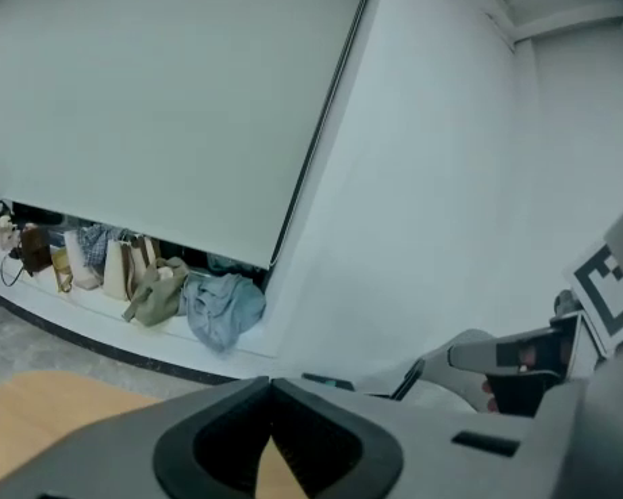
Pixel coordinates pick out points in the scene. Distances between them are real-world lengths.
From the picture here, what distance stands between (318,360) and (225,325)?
0.491 metres

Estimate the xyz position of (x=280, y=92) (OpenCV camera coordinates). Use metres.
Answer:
(-0.106, -0.676, 0.781)

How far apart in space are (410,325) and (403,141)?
85.7 cm

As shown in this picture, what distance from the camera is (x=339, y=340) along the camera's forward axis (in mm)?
904

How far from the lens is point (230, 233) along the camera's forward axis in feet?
2.787

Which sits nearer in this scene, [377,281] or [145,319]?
[145,319]

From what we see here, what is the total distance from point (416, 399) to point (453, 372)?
482 millimetres

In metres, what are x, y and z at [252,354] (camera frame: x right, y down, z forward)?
(-0.253, 0.466, 0.801)

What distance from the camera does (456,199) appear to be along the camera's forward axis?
35.51 inches

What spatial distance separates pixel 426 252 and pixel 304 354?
2.401ft

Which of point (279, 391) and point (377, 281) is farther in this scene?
point (377, 281)

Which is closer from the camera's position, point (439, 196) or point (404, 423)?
point (404, 423)

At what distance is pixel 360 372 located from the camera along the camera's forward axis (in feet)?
3.300

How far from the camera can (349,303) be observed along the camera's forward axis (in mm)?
867

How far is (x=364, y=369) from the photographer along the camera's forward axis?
1.006 metres

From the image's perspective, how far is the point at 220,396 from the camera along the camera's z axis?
0.067m

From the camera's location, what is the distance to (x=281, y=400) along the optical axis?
8.1 centimetres
